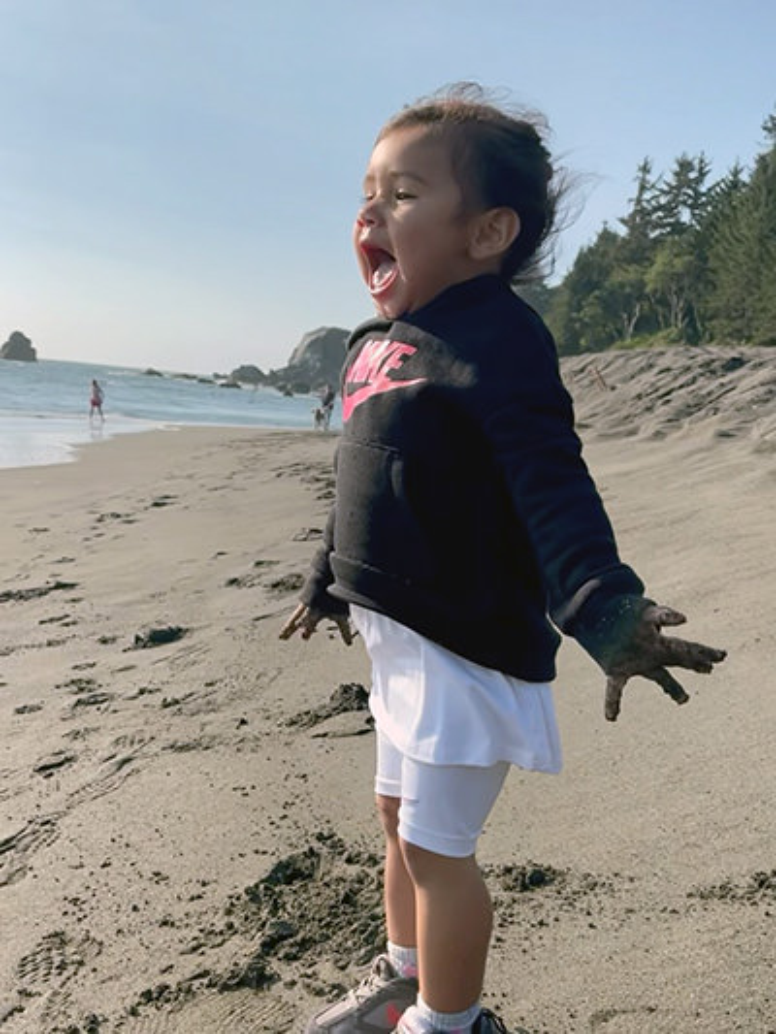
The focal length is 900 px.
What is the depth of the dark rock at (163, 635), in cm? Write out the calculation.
Endpoints: (133, 641), (187, 631)
Actual span ≈ 26.2 cm
Span in pixels = sqrt((187 - 133)^2 + (641 - 631)^2) = 55 px
Depth = focal length * actual span / span in pixels = 900 * 26.2 / 55 = 428.7 cm
